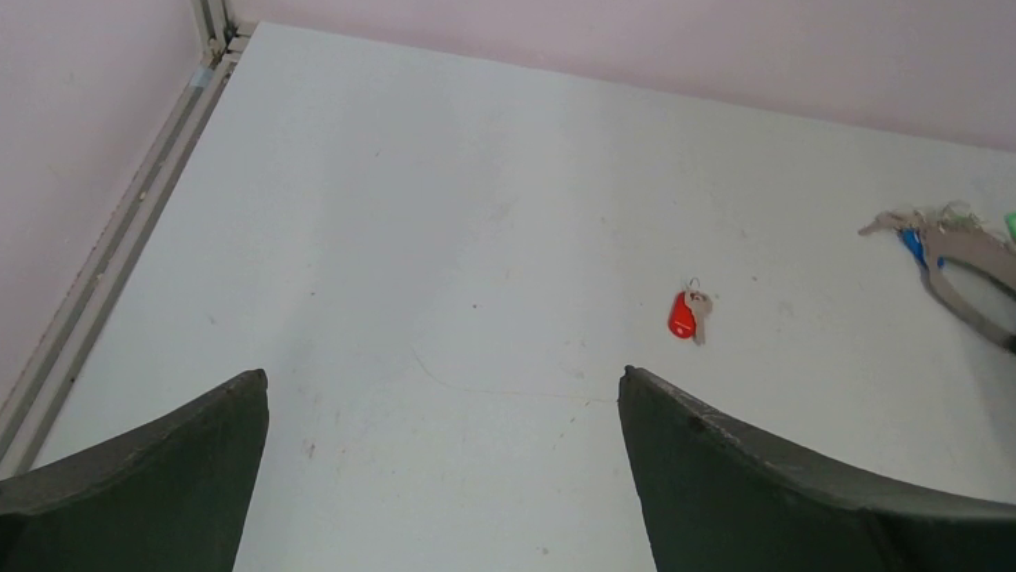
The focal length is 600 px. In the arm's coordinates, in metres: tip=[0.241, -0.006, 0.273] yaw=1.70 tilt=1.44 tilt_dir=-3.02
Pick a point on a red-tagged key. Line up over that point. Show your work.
Red-tagged key: pixel (684, 323)
Going straight down, the gripper lands at: (405, 569)
Error right in the image ~ 0.223 m
Error up in the image ~ 0.193 m
Image right, in the arm's axes = (cos(yaw), sin(yaw)) = (cos(1.70), sin(1.70)) = (-0.129, 0.992)
Image up, in the arm's axes = (-sin(yaw), cos(yaw)) = (-0.992, -0.129)
Move = error right * image right + error up * image up = 0.223 * (-0.129, 0.992) + 0.193 * (-0.992, -0.129) = (-0.220, 0.196) m
Target = tip + move = (0.241, -0.006) + (-0.220, 0.196) = (0.021, 0.190) m
Length of the move = sqrt((-0.220)**2 + 0.196**2) = 0.295 m
Already lined up (within 0.02 m)? 0.295 >= 0.02, so no
